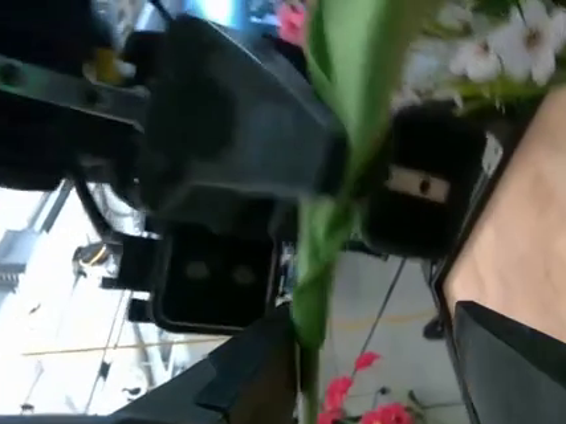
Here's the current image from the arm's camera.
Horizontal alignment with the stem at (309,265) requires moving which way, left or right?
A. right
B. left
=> B
